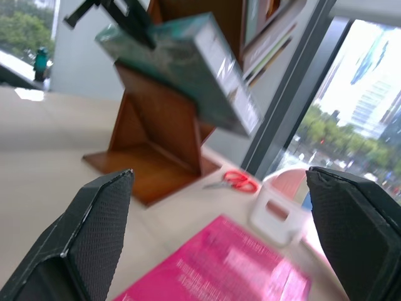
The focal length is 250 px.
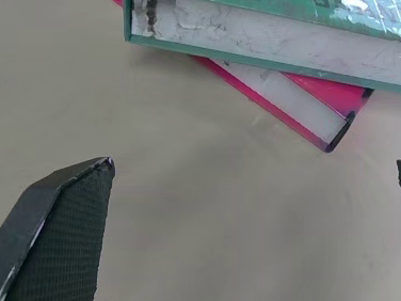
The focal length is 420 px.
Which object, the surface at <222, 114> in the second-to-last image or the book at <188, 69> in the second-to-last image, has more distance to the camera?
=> surface at <222, 114> in the second-to-last image
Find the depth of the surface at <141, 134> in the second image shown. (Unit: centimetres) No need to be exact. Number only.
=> 17
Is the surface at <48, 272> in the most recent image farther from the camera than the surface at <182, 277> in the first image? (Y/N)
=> N.
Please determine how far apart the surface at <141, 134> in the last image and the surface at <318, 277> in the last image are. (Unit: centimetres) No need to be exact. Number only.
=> 8
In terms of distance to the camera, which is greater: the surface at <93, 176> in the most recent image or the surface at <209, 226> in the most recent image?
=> surface at <209, 226> in the most recent image
